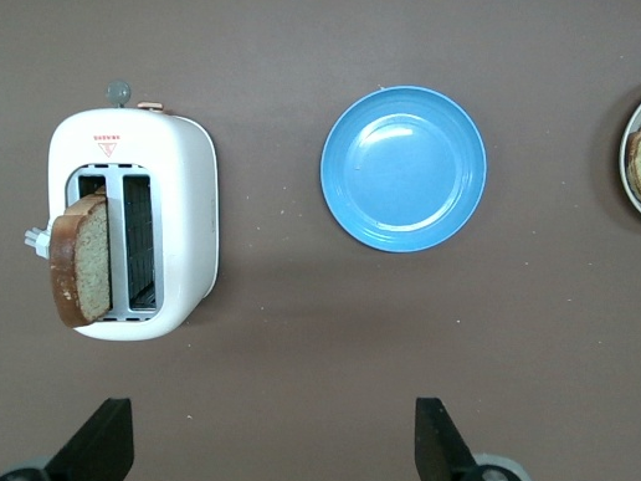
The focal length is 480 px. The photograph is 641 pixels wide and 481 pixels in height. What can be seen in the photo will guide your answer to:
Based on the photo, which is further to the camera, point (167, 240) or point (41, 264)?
point (41, 264)

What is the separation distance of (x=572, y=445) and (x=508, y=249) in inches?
11.52

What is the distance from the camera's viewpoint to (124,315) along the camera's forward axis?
0.458 m

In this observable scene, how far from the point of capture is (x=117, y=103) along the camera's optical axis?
1.438 ft

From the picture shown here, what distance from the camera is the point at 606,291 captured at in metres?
0.636

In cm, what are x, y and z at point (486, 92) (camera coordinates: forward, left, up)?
(58.9, -20.3, 18.1)

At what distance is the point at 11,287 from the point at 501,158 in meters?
0.648

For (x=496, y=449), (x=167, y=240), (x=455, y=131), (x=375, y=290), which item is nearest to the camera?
(x=167, y=240)

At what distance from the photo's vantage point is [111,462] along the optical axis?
0.440ft

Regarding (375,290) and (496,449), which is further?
(496,449)

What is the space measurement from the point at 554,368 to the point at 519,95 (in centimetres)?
36.1

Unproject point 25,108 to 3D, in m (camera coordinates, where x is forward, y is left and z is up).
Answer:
(0.573, 0.364, 0.162)

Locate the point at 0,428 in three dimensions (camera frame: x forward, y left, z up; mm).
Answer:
(642, 435, -255)

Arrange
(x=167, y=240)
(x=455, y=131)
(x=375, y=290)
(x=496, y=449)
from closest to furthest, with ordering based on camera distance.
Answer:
(x=167, y=240) → (x=455, y=131) → (x=375, y=290) → (x=496, y=449)

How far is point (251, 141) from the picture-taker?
0.589 m

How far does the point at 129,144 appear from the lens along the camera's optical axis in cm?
42.7

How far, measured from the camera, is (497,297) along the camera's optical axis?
633mm

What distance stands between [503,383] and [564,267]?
0.173 m

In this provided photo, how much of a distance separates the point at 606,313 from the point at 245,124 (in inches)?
20.80

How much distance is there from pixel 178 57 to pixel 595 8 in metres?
0.506

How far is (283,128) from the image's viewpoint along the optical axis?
1.930ft

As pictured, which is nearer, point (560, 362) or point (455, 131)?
point (455, 131)

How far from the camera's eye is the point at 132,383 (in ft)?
2.092
